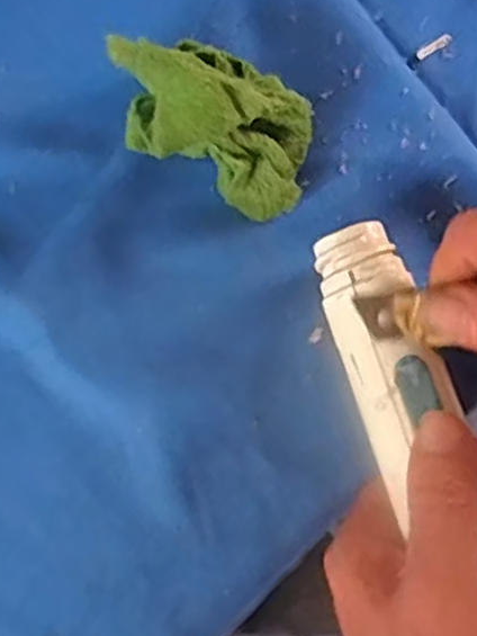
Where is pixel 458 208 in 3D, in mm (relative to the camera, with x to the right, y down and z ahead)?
(90, -45, 321)

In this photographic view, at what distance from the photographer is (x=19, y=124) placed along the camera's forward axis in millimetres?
330

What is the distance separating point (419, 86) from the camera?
1.092ft

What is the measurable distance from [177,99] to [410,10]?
125 mm

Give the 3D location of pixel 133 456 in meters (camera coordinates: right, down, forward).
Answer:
(-0.040, 0.051, 0.309)

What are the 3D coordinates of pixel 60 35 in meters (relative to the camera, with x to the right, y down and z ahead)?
(-0.077, -0.123, 0.337)

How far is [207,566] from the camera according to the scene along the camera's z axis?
0.986ft

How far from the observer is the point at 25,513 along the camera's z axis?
0.31m

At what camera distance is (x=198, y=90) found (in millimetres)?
288

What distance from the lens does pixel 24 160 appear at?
1.079 feet

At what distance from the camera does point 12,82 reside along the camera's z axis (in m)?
0.33

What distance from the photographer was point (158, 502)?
12.04 inches

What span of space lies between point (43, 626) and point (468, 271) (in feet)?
0.65

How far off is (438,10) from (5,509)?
0.27 metres

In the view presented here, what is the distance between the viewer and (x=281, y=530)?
0.30 meters
